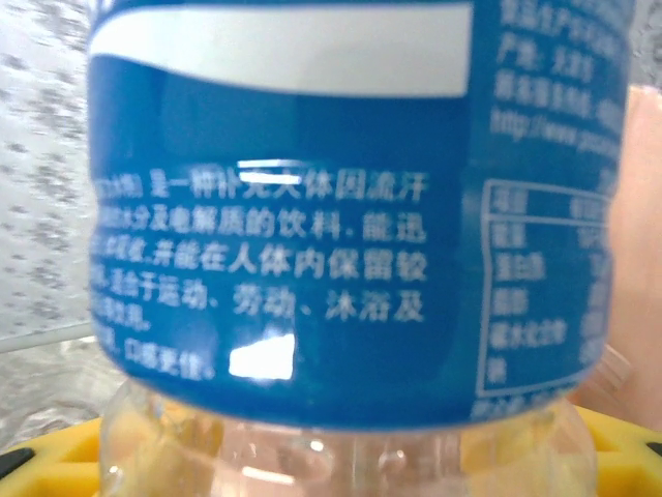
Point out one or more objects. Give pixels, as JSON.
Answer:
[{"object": "blue-labelled bottle", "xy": [309, 206]}]

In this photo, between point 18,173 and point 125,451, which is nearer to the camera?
point 125,451

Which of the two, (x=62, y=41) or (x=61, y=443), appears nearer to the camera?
(x=61, y=443)

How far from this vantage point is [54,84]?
1.056ft

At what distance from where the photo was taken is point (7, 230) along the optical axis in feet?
1.45

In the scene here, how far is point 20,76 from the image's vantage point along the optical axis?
31.5 centimetres

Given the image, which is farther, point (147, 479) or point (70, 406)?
point (70, 406)

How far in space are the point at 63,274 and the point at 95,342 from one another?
0.359 feet

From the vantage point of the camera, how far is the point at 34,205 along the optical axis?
1.367 ft

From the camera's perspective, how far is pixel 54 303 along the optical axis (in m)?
0.55

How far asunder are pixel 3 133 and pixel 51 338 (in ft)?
1.14

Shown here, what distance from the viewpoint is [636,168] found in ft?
0.73

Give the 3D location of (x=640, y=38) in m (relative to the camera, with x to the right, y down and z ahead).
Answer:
(0.258, -0.176, 0.335)

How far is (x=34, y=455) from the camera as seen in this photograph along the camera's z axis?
62mm

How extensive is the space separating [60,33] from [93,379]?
414 millimetres

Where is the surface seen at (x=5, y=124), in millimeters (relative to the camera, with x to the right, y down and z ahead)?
(-282, -107, 345)

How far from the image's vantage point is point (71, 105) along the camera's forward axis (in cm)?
33.6
